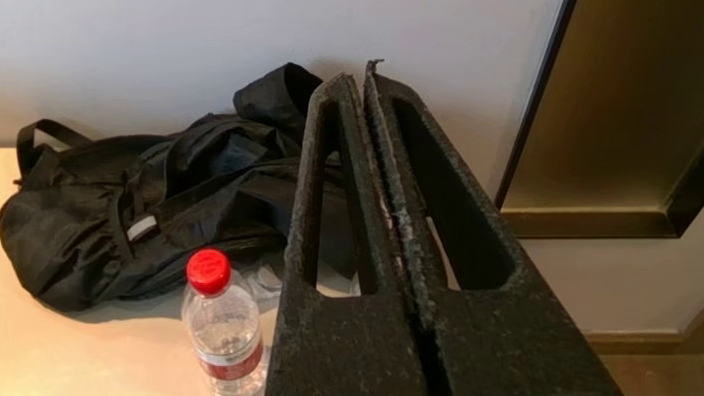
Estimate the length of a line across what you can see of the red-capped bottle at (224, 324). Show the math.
Physical size ≈ 5.6 cm
Opposite edges: (192, 336), (260, 313)
Apparent size = √((260 - 192)² + (336 - 313)²) = 72 px
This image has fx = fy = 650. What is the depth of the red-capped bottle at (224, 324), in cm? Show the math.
Distance = focal length × physical size / apparent size = 650 × 5.6 / 72 = 50.6 cm
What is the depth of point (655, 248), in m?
1.048
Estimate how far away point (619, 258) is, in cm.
107.1
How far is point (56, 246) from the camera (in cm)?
63.2
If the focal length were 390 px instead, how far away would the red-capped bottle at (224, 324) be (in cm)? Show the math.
Distance = focal length × physical size / apparent size = 390 × 5.6 / 72 = 30.3 cm
